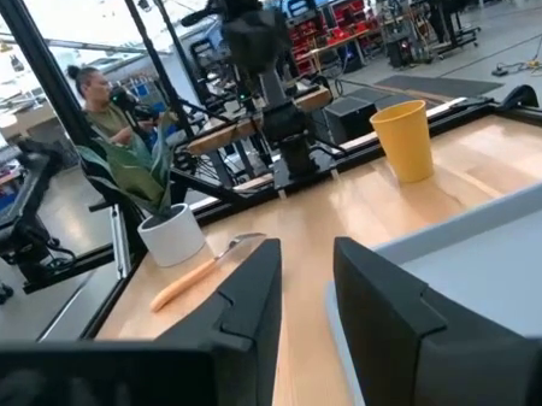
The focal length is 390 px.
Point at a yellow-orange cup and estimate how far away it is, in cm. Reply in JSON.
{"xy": [399, 122], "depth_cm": 56.4}
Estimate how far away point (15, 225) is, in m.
0.792
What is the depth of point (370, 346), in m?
0.080
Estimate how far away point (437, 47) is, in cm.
522.1
